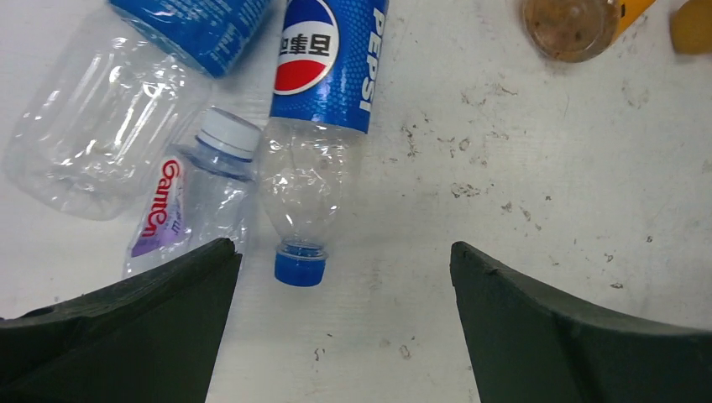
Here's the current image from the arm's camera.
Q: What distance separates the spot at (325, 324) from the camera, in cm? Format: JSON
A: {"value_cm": 25.0}
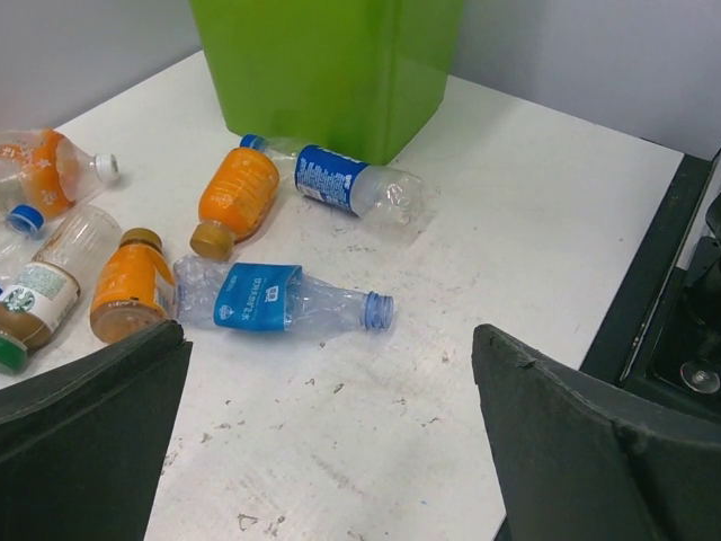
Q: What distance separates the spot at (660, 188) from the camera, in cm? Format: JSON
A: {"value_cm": 57.6}
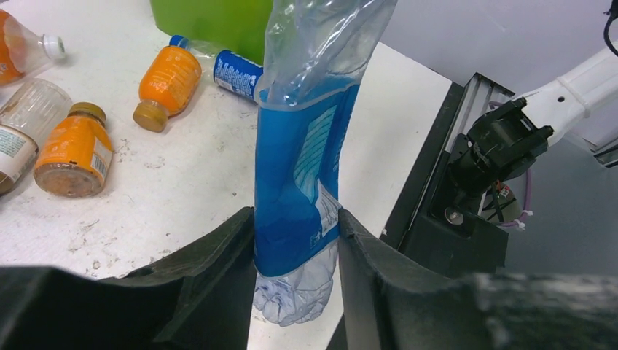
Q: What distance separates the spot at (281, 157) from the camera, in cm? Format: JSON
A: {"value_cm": 10.4}
